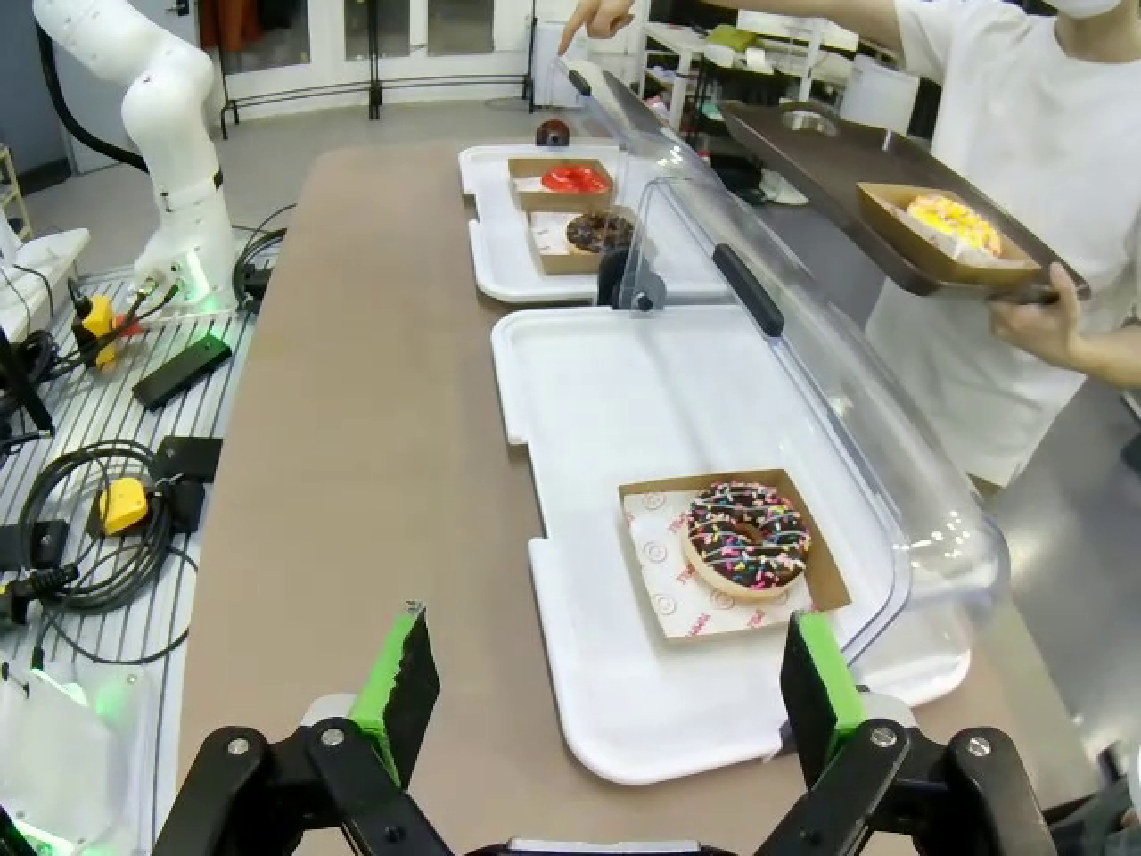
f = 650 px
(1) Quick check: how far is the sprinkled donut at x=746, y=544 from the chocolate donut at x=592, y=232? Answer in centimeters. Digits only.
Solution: 47.5
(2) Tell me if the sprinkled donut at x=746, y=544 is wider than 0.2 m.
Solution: no
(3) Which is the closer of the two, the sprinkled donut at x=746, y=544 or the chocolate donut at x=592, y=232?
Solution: sprinkled donut
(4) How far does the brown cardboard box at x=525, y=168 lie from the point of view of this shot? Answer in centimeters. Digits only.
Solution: 92.7
